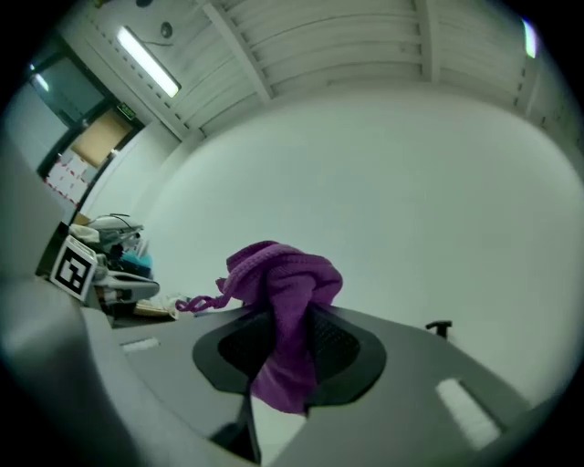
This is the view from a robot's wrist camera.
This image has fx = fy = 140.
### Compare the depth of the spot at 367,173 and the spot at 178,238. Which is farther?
My answer is the spot at 178,238.

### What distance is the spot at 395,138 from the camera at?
Around 40.1 centimetres.

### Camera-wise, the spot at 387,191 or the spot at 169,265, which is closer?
Going with the spot at 387,191.

